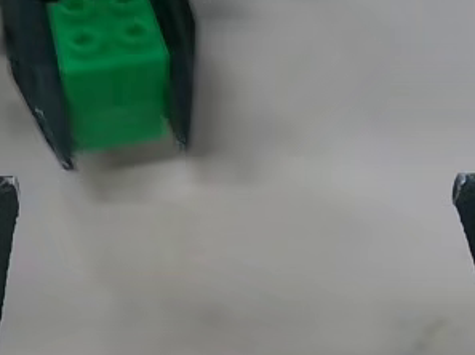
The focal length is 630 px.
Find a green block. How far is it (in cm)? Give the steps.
Position in the image: (109, 42)
Edges: (60, 77), (169, 56)
Apparent span = √((169 - 60)² + (77 - 56)²) = 111 px
Physical span ≈ 3.2 cm
Depth = focal length × physical span / apparent span = 630 × 3.2 / 111 = 18.2 cm
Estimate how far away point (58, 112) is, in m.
0.185
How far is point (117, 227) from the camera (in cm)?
20.4
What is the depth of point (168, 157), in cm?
22.1
